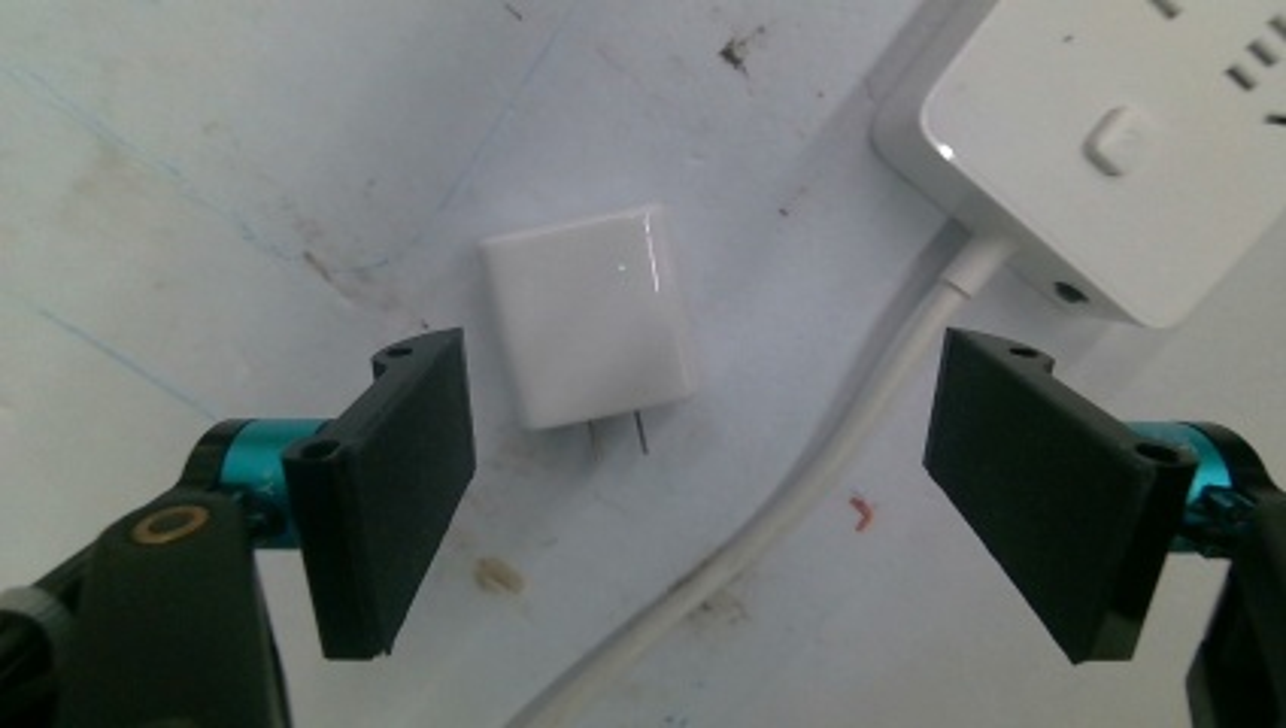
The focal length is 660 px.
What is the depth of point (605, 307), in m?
0.17
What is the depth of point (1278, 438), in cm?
19.7
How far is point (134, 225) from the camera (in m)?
0.18
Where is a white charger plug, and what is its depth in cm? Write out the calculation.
Position in the image: (592, 313)
Edge pixels: (571, 223), (611, 417)
Size in the image = sqrt((611 - 571)^2 + (417 - 223)^2) = 198 px
Physical size: about 5.1 cm
Depth = focal length * physical size / size in the image = 660 * 5.1 / 198 = 17.0 cm
